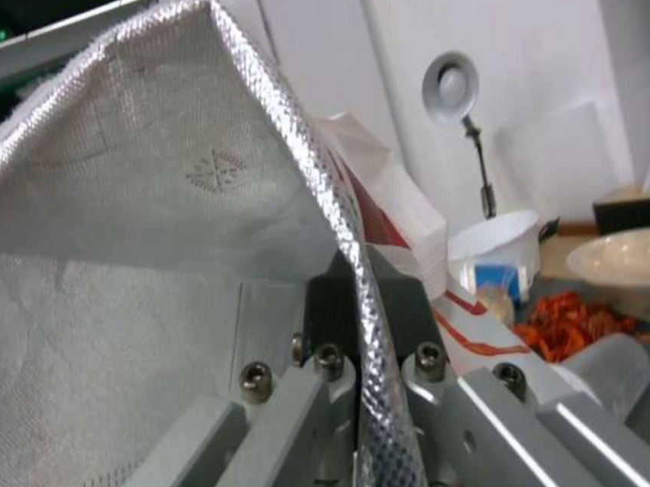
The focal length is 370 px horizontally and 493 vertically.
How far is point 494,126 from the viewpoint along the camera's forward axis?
1.045 meters

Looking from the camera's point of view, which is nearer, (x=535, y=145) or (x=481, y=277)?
(x=481, y=277)

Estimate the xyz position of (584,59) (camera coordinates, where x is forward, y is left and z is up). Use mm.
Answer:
(776, -545, 291)

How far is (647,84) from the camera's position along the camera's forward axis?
2.541 ft

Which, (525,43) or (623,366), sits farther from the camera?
(525,43)

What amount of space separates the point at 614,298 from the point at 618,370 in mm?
152

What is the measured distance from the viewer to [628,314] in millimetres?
534

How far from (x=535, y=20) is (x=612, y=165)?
0.985 feet

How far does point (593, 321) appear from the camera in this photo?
0.551 m

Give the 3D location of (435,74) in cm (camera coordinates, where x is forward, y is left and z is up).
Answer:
(84.3, -25.0, 28.8)

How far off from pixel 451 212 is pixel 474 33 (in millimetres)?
481

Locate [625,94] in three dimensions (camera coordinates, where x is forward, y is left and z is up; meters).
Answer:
(0.767, -0.627, 0.233)

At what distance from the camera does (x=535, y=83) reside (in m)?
0.893

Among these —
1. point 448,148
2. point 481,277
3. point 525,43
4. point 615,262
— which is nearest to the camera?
point 615,262

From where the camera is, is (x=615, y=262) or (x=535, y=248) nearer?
(x=615, y=262)

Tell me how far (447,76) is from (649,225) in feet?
1.447

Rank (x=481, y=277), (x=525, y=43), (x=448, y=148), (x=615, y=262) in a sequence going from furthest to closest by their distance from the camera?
(x=448, y=148)
(x=525, y=43)
(x=481, y=277)
(x=615, y=262)

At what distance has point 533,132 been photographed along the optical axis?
93.1cm

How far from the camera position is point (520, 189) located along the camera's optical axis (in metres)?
1.021

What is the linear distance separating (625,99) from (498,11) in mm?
328

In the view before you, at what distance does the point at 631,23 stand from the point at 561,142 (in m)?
0.208

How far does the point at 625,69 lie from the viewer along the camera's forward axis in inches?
30.11

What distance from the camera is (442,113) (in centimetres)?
86.3
